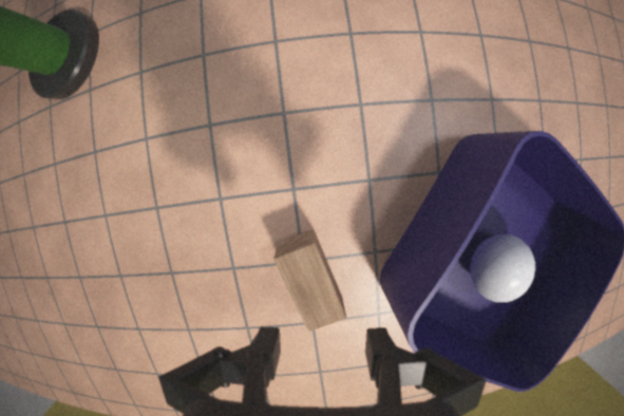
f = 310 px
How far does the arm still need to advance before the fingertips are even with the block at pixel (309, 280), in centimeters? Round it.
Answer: 8 cm
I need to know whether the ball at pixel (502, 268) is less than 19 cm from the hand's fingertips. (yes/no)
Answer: yes
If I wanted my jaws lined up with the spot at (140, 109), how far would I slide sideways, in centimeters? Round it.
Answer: 15 cm left
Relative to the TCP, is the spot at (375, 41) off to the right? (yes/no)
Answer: yes
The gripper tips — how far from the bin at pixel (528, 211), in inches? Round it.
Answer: 9 in
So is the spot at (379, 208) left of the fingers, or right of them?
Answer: right
